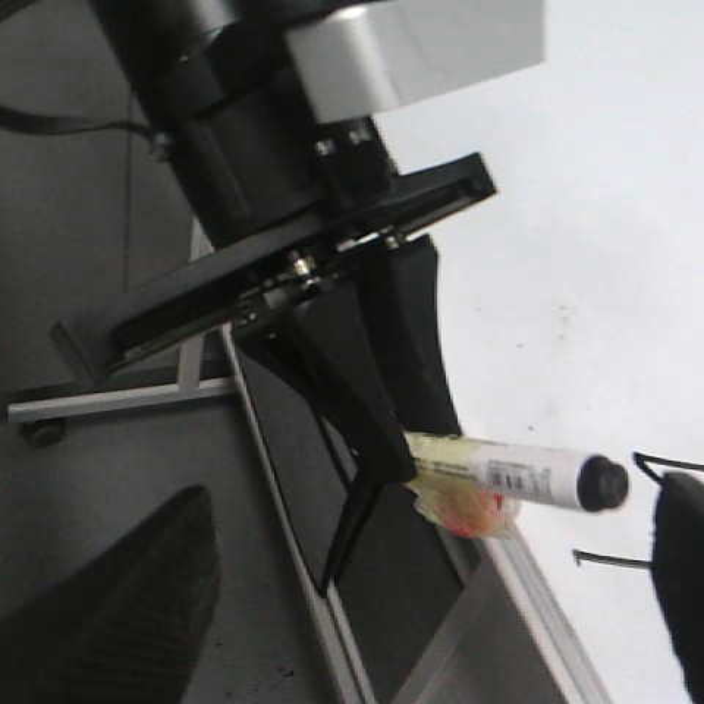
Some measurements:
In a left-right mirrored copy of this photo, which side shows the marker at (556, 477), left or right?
left
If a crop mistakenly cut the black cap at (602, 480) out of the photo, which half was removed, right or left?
right
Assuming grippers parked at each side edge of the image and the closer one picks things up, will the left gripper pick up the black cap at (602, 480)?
no
